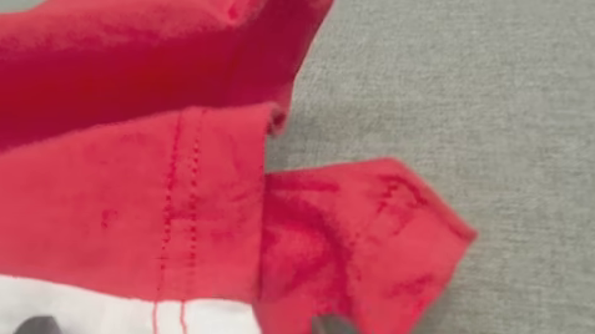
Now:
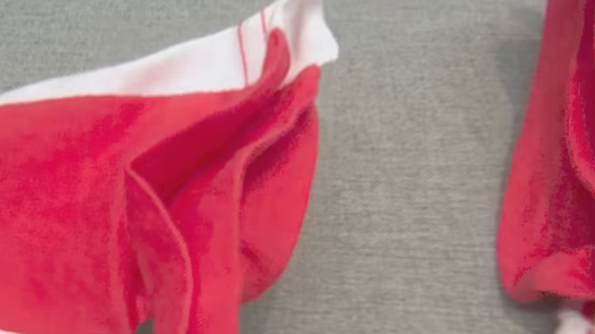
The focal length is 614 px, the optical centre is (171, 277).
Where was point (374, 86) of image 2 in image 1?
out of view
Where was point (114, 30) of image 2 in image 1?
out of view
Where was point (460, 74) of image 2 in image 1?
out of view
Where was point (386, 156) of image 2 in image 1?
out of view
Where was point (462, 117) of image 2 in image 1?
out of view
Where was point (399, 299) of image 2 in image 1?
out of view
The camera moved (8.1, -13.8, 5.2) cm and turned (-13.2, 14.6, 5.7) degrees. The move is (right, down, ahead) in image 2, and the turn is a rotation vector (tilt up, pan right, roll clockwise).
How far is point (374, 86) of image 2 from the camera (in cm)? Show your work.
In image 1: out of view, so can't triangulate
Depth ~ 17.3 cm
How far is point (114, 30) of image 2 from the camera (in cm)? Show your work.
In image 1: out of view, so can't triangulate
Depth ~ 19.2 cm
